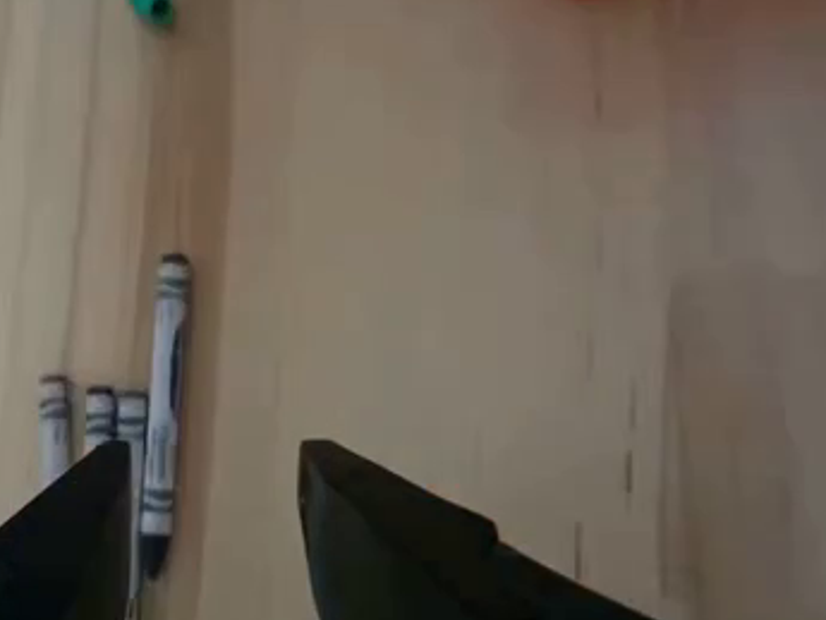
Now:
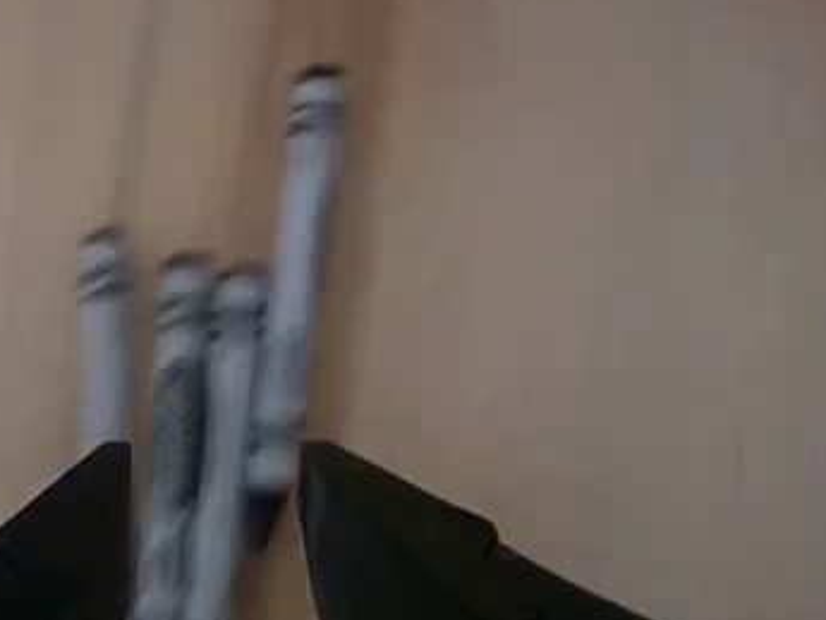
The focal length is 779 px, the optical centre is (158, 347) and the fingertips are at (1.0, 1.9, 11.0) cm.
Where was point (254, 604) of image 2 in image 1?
[154, 618]
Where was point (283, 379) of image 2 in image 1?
[158, 461]
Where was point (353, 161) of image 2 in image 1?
[197, 324]
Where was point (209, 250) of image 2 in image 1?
[114, 384]
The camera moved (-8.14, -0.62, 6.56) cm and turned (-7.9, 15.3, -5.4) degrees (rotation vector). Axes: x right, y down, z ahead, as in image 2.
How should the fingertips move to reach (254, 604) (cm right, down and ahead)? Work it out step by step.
Same point in image 1: (154, 618)
Lens distortion: small
With the camera's turn undone = (154, 618) rotated by (7.9, -15.3, 5.4) degrees = (-76, 499)
Shift in x = -76 − 254 = -330 px
Pixels from centre = -76 − 158 = -234 px
Depth = (focal length × move right − pixels from centre × move ahead) / shift = (779 × (-8.14) − (-234) × 6.56) / (-330) = (-6341.06 − (-1535.04)) / (-330) = -4806.02 / (-330) = 14.6 cm
Right of the camera = (x − centre x) × depth / focal length = (254 − 158) × 14.6 / 779 = 1.8 cm
Down from the camera = (y − centre y) × depth / focal length = (604 − 347) × 14.6 / 779 = 4.8 cm
Offset = (right, down, depth) − fingertips = (1.8, 4.8, 14.6) − (1.0, 1.9, 11.0) = (0.8, 2.9, 3.6) cm
Between the fingers? no
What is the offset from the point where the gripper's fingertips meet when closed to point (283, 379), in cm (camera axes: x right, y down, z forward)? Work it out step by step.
Same point in image 1: (158, 461)
Lens distortion: small
With the camera's turn undone = (158, 461) rotated by (7.9, -15.3, 5.4) degrees = (-60, 344)
Shift in x = -60 − 283 = -343 px
Pixels from centre = -60 − 158 = -218 px
Depth = (focal length × move right − pixels from centre × move ahead) / shift = (779 × (-8.14) − (-218) × 6.56) / (-343) = (-6341.06 − (-1430.08)) / (-343) = -4910.98 / (-343) = 14.3 cm
Right of the camera = (x − centre x) × depth / focal length = (283 − 158) × 14.3 / 779 = 2.3 cm
Down from the camera = (y − centre y) × depth / focal length = (379 − 347) × 14.3 / 779 = 0.6 cm
Offset = (right, down, depth) − fingertips = (2.3, 0.6, 14.3) − (1.0, 1.9, 11.0) = (1.3, -1.3, 3.3) cm
Between the fingers? no
